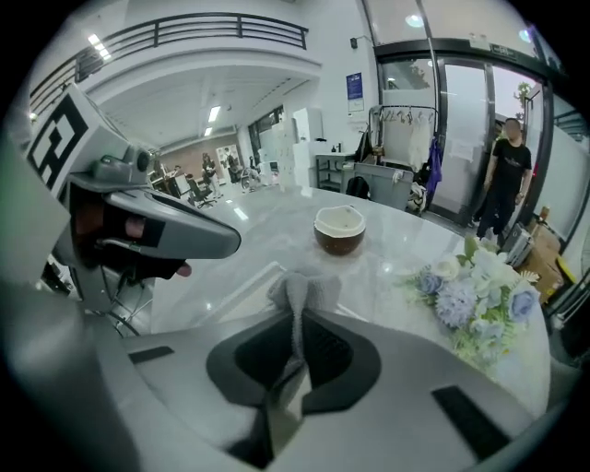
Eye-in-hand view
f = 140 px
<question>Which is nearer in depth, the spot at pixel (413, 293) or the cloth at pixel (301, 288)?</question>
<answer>cloth at pixel (301, 288)</answer>
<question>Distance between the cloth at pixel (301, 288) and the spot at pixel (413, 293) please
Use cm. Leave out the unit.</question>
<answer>19.5</answer>
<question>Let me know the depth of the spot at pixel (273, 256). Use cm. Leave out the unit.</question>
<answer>27.9</answer>
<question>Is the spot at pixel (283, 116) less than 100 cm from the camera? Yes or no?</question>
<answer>No</answer>
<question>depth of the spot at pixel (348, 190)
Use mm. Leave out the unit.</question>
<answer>1879</answer>
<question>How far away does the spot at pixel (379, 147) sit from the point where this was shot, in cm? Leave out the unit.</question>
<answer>176.9</answer>
